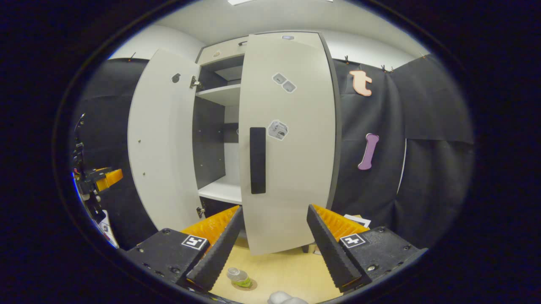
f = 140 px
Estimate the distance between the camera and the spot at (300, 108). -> 0.295 m.
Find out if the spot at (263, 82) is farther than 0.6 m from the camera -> No.
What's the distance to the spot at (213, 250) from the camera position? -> 0.062 m.
